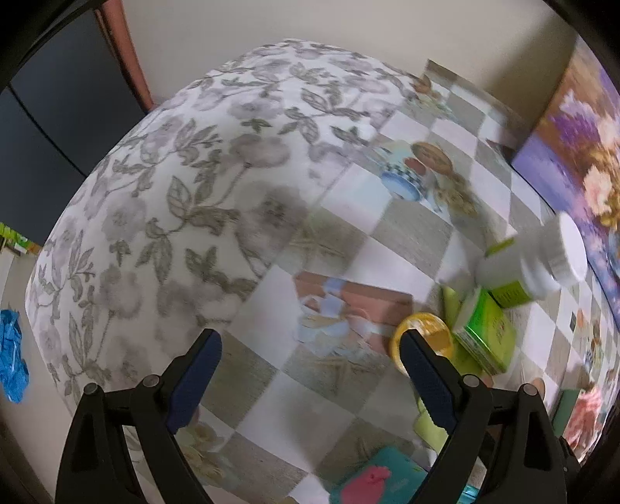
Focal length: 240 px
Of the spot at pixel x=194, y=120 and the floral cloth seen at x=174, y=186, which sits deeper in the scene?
the spot at pixel x=194, y=120
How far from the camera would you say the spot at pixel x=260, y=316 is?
~167 mm
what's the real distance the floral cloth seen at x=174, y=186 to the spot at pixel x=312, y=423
~242 mm
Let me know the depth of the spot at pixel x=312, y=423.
~144 mm
